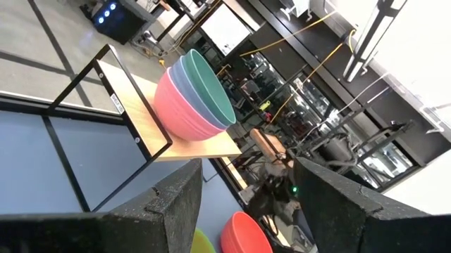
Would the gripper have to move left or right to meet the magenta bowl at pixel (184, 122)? left
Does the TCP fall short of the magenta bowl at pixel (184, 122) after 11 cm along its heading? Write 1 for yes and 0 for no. 1
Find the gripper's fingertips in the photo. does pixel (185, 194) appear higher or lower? lower
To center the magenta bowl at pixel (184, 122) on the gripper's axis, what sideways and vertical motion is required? 7.8 cm left, 5.6 cm down
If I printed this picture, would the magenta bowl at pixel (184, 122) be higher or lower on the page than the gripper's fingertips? higher
